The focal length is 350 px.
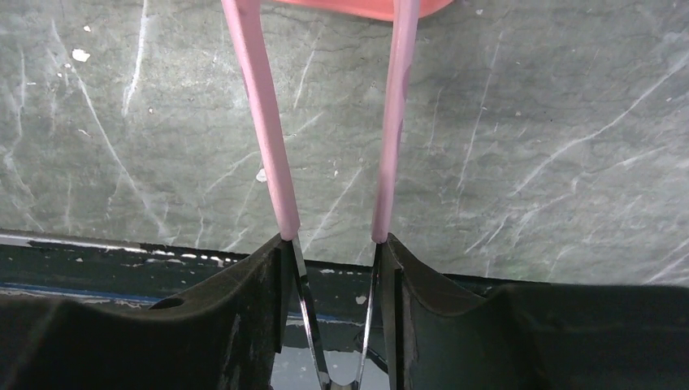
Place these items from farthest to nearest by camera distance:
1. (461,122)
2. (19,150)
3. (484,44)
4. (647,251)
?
(647,251)
(19,150)
(461,122)
(484,44)

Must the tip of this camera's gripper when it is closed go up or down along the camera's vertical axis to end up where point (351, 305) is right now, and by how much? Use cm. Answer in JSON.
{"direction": "down", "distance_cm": 7.4}

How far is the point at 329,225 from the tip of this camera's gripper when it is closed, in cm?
8.7

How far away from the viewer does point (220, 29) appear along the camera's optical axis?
16.1 cm

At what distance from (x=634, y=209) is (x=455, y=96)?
143mm

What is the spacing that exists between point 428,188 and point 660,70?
0.124 meters

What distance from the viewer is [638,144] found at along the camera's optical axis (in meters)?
0.190

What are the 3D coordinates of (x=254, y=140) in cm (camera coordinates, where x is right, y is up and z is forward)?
(-5.4, 3.0, 19.7)

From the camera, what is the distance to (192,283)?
27.9cm

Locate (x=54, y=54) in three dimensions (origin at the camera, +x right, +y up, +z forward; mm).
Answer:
(-145, 68, 171)

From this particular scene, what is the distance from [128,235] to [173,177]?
0.235 ft

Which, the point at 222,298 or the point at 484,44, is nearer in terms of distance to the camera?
the point at 222,298

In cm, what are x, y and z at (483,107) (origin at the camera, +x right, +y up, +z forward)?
(6.8, 4.4, 18.1)

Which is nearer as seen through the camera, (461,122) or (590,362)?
(590,362)

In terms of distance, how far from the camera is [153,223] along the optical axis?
0.790 ft

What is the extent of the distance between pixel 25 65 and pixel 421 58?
19.6 centimetres

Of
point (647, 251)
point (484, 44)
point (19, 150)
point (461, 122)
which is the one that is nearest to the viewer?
point (484, 44)

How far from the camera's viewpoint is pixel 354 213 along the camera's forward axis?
228 millimetres

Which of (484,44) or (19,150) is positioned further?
(19,150)

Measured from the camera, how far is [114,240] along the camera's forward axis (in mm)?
254

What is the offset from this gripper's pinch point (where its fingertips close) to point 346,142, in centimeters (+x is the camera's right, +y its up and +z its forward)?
(0.3, 4.7, 4.7)

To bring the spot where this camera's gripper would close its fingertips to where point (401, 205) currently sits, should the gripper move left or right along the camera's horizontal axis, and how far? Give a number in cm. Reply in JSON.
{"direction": "right", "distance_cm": 3.8}

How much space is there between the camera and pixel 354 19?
0.514 ft

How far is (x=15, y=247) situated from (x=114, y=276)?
0.070 m

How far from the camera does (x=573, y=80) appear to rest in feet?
0.557

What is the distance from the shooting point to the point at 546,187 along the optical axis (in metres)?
0.210

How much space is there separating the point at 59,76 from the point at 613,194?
316mm
